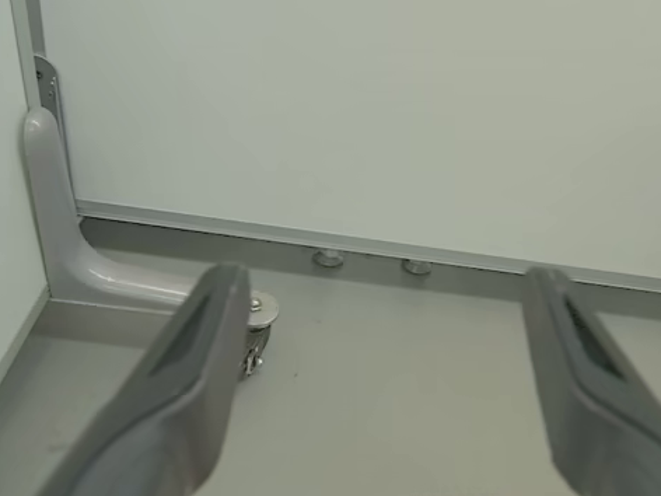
1. Are the camera and the spot at pixel (x=296, y=414) separated by more than 1m? (yes/no)
No.
2. Estimate how far from the lens the spot at pixel (x=377, y=377) is. In m, please. Just the number.
0.709
3. Can you estimate how far the spot at pixel (x=227, y=164) is from the spot at pixel (x=377, y=377)? In m, please. Just the number.
0.270
